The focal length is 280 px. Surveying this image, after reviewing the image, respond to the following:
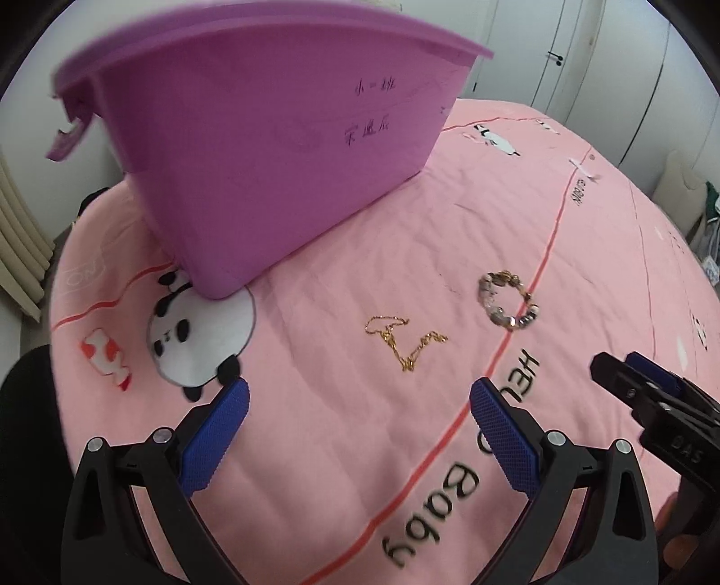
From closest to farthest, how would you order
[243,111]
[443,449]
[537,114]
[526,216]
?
[243,111] → [443,449] → [526,216] → [537,114]

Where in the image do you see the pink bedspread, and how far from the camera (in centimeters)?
(450, 216), 27.5 centimeters

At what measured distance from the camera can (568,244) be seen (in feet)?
0.959

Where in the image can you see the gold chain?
(408, 365)

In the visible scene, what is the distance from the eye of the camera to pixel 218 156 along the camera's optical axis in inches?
3.79

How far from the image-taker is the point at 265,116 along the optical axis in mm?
97

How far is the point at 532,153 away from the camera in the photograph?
45.7 cm

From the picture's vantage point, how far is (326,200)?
0.629 ft

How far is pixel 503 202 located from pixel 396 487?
13.26 inches

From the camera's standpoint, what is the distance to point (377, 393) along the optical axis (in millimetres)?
169

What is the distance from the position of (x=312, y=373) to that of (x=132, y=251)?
0.204 m

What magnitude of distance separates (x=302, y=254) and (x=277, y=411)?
4.86 inches

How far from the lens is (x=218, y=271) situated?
15.8 centimetres

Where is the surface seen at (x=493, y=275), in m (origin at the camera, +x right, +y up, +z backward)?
(0.125, 0.024, -0.237)

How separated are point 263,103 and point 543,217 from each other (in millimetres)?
374

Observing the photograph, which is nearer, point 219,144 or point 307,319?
point 219,144

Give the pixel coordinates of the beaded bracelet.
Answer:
(507, 300)

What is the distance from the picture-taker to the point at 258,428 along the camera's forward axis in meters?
0.143

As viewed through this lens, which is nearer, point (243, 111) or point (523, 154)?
point (243, 111)

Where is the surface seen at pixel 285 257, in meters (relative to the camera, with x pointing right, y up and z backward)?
(-0.061, 0.035, -0.214)

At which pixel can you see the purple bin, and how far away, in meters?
(270, 153), 0.118 meters
